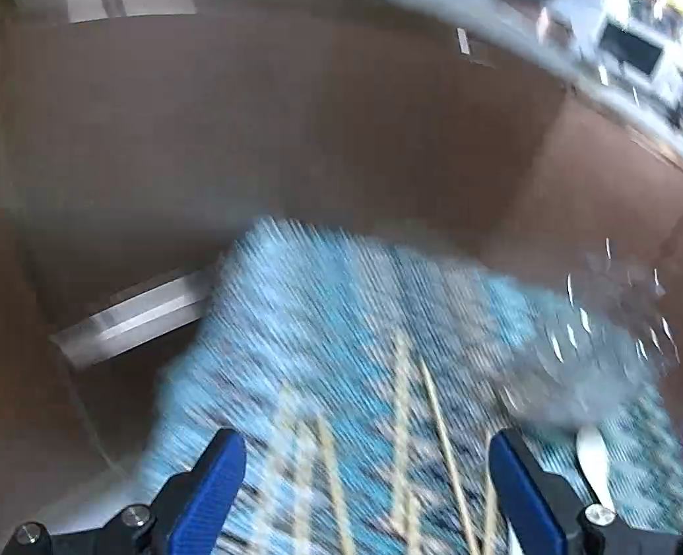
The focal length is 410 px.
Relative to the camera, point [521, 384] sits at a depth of thirty-four centimetres.
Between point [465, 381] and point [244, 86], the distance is thirty-five centimetres.
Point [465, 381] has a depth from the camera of thirty-seven centimetres.
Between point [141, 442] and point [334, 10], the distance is sixty-four centimetres.
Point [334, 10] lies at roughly thirty-three centimetres from the camera.
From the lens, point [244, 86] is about thirty-three centimetres away.
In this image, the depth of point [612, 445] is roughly thirty-five centimetres.
